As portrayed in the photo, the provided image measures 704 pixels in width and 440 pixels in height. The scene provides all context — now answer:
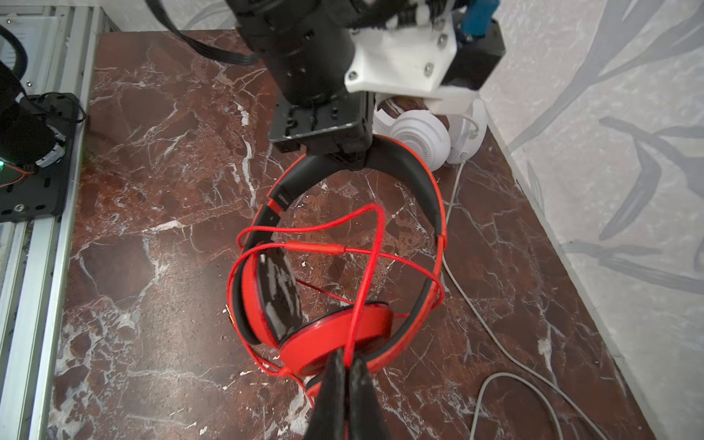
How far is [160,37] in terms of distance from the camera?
0.474m

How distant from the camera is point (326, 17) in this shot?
0.417ft

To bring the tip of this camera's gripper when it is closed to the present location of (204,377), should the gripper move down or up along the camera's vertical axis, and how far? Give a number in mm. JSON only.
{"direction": "down", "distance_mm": 121}

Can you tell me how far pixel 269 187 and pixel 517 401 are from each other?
0.445 m

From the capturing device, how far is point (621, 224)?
365 millimetres

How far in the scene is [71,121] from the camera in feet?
1.222

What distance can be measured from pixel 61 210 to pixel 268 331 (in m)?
0.381

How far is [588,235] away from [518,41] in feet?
1.146

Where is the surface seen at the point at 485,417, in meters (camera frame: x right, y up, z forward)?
(0.182, -0.233, 0.315)

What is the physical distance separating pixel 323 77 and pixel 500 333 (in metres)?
0.391

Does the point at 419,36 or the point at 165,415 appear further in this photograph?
the point at 165,415

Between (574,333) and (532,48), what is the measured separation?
453 mm

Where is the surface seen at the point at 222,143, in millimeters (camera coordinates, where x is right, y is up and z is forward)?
(-198, 120, 409)

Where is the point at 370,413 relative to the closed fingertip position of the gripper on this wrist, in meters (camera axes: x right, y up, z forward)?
(0.008, 0.004, -0.030)

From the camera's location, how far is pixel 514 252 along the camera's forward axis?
40.7 centimetres

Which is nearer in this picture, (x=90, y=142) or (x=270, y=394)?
(x=270, y=394)

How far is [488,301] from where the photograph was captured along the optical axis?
1.216 ft

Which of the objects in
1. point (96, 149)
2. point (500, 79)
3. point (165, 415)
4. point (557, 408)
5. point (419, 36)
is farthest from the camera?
point (500, 79)

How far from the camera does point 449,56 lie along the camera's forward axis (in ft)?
0.466

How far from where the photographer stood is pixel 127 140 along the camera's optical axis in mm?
388

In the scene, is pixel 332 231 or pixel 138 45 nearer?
pixel 332 231

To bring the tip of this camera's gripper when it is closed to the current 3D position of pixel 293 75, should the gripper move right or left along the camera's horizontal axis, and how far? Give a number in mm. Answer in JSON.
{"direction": "left", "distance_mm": 28}

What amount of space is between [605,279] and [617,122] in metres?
0.222

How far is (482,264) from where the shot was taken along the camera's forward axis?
391mm

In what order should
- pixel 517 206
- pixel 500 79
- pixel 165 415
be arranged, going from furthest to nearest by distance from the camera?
pixel 500 79 → pixel 517 206 → pixel 165 415

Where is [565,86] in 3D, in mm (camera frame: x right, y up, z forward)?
(363, 206, 404)

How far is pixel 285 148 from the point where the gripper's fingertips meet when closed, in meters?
0.131
